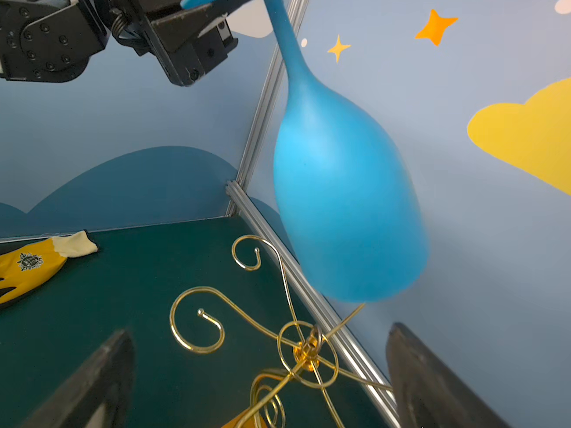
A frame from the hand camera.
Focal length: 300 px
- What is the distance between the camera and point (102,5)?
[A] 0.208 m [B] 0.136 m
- [A]
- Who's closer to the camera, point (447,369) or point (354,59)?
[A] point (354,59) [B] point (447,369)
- [B]
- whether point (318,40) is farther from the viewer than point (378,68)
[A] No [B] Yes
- [B]
